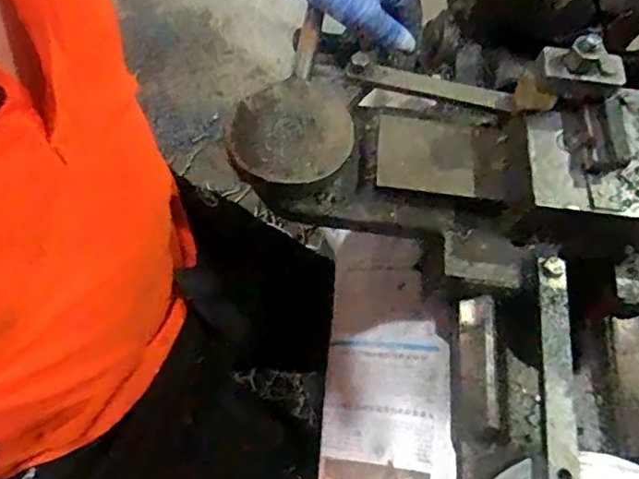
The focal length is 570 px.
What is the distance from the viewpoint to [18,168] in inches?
9.53

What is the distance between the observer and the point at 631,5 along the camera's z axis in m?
0.443

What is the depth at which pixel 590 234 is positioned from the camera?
0.433 meters

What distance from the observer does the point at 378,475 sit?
1.606 feet

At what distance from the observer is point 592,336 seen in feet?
1.561

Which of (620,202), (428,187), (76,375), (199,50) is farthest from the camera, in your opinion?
(199,50)

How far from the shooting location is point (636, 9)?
44.5cm

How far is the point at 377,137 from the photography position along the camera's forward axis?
48.3 centimetres

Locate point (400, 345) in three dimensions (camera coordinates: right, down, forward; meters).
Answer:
(0.074, 0.098, 0.535)

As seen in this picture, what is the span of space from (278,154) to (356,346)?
0.696ft

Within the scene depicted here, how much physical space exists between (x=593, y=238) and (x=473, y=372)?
0.130m

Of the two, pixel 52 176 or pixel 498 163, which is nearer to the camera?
pixel 52 176

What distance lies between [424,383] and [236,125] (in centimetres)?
27.8

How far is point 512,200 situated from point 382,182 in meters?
0.098

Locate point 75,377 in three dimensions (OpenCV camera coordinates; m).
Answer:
(-0.166, 0.094, 0.374)

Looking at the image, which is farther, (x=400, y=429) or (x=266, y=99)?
(x=400, y=429)

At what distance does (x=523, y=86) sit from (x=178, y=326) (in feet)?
1.168

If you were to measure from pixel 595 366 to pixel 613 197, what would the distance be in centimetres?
13.9

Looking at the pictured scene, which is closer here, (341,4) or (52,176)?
(52,176)

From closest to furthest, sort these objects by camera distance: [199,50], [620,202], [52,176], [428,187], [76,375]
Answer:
[52,176], [76,375], [620,202], [428,187], [199,50]

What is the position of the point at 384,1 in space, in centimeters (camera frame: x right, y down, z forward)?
(5.6, -20.7, 50.2)

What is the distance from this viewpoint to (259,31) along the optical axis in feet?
5.399

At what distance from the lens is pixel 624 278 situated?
455 mm
